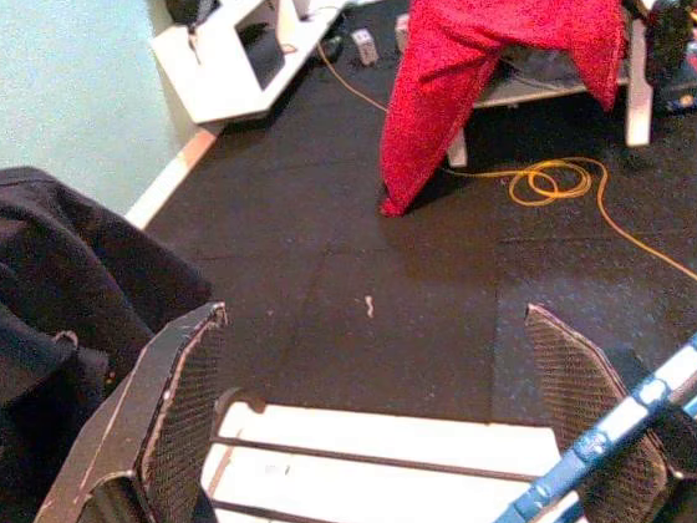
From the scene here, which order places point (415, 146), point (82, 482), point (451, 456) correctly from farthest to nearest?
point (415, 146), point (451, 456), point (82, 482)

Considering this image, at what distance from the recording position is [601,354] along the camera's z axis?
0.08 metres

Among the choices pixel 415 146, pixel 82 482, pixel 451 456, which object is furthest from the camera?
pixel 415 146

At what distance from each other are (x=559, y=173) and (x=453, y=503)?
2.789ft

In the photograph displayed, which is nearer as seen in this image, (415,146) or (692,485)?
(692,485)

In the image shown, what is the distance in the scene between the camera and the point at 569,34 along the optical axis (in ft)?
3.15

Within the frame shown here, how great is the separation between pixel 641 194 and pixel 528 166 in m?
0.29

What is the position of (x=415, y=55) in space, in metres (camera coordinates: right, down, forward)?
(0.145, -0.452, 1.106)

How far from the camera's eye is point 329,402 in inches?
39.67

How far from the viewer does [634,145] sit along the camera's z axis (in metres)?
1.25

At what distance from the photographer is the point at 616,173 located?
1212 mm

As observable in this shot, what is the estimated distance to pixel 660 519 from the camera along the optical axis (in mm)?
71

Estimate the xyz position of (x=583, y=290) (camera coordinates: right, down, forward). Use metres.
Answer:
(0.456, 0.057, 0.999)

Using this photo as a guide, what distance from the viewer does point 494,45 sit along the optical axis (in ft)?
3.29

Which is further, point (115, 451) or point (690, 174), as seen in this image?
point (690, 174)

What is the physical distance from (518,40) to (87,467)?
1.09m

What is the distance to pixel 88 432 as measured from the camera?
2.81 inches

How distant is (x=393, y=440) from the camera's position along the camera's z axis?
90.3cm

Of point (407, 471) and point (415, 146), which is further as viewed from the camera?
point (415, 146)

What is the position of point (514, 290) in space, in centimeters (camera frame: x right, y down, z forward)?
(34.1, 6.0, 105.4)

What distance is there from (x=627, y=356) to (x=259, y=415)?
1.01 m

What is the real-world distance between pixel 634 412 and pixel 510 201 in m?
1.25

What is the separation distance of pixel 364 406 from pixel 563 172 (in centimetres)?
77.7
